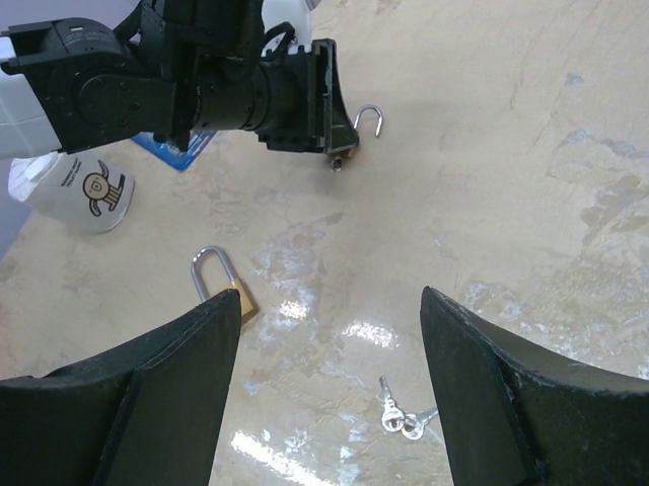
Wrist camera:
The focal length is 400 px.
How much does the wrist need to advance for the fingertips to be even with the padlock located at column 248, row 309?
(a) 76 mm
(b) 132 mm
(b)
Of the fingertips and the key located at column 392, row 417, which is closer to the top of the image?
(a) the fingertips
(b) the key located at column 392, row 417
(a)
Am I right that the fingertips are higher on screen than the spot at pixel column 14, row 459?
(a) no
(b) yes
(b)
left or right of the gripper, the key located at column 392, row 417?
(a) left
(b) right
(b)
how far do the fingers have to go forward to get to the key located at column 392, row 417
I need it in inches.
0.8 in
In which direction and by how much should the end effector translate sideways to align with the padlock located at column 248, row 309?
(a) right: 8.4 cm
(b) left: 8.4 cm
(b)
